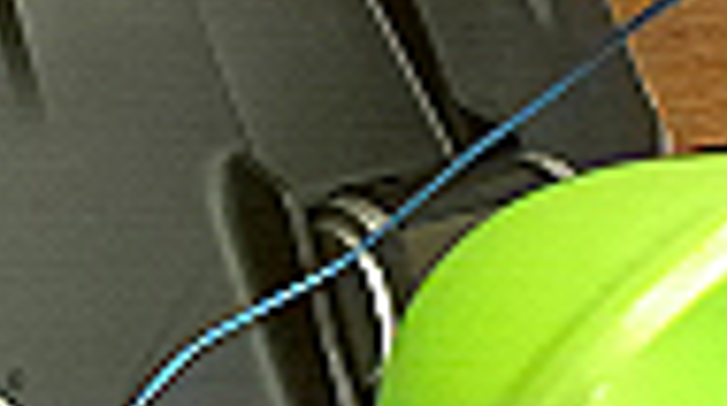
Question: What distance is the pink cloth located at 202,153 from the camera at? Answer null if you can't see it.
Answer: null

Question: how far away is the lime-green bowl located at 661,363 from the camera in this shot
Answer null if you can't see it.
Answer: The depth at the lime-green bowl located at 661,363 is 16.3 cm.

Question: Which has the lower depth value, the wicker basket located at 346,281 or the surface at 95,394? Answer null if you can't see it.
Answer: null

